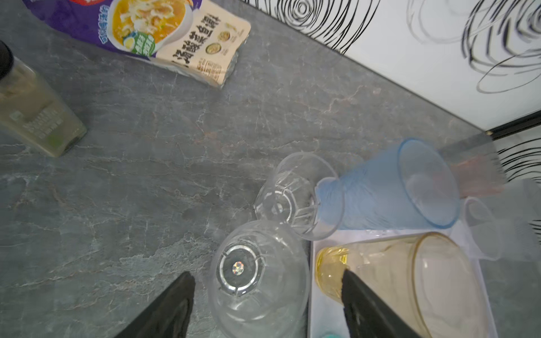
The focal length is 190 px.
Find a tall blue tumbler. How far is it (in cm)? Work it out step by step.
Pixel: (401, 189)
Edge pixels: (398, 144), (399, 229)
Apparent size = sqrt((399 - 398)^2 + (229 - 144)^2) = 85 px
Physical size: about 7.5 cm
Depth = focal length * physical size / apparent size = 190 * 7.5 / 85 = 16.8 cm
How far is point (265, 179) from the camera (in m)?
0.273
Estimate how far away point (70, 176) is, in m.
0.194
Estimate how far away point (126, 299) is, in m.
0.182
